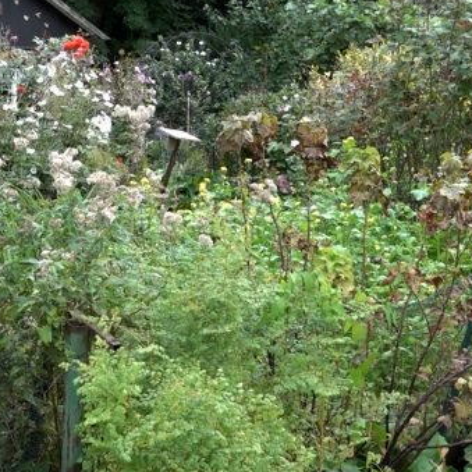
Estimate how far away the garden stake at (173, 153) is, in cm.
504.5
